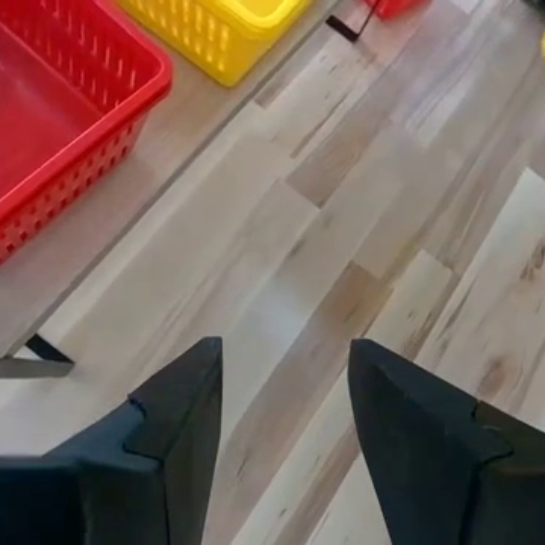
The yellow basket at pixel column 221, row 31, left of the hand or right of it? That's left.
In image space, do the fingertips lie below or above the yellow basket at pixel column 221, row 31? In the photo, the fingertips are below the yellow basket at pixel column 221, row 31.
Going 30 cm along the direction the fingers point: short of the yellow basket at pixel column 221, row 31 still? nope
